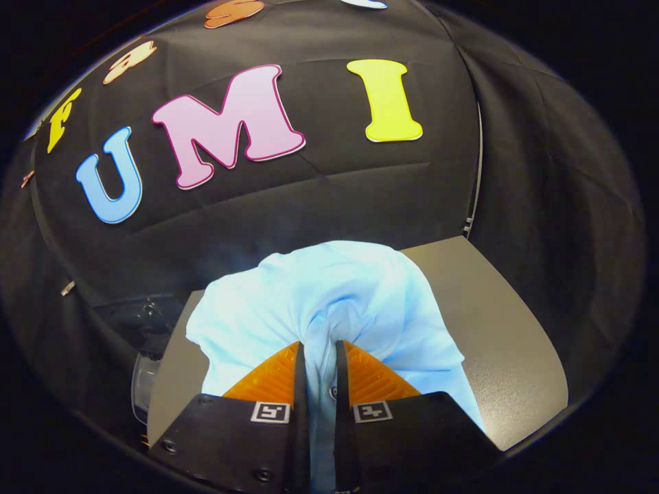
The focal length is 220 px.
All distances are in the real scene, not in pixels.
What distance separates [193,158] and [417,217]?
2.232ft

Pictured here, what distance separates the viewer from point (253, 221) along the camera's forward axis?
0.589 meters

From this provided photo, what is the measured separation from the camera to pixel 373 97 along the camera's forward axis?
44.1 cm

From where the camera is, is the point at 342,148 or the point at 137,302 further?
the point at 342,148

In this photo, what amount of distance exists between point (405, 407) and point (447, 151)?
709mm

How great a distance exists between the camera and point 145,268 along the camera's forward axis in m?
0.593

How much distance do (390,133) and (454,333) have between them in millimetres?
552

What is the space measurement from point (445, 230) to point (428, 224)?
0.091m

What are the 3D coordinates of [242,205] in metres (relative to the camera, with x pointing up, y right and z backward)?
(0.129, -0.230, -0.560)

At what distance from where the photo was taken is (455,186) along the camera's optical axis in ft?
2.041

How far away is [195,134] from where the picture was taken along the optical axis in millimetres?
426

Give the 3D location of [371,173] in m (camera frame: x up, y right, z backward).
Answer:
(0.225, 0.113, -0.567)

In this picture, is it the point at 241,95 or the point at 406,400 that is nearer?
the point at 406,400

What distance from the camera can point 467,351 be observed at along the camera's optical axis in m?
0.139

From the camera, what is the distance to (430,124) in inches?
19.51

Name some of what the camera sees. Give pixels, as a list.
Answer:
- washing machine (147,374)
- pale blue shirt (325,302)

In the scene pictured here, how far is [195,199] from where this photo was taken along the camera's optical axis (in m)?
0.525

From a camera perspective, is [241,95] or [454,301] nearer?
[454,301]
